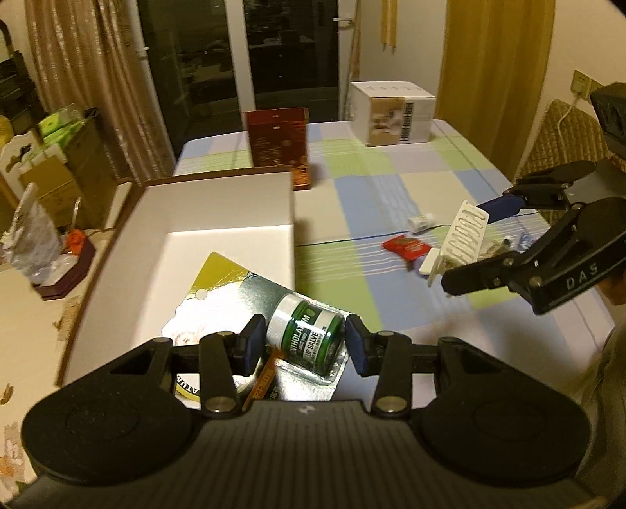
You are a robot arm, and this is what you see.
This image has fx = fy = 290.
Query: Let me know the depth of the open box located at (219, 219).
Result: 47.9 centimetres
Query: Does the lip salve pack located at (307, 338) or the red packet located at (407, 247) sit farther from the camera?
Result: The red packet
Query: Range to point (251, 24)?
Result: 128.9 centimetres
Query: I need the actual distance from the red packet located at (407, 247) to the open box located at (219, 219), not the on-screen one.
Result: 30.6 centimetres
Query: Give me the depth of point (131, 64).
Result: 114.0 centimetres
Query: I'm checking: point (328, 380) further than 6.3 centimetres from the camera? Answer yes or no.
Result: Yes
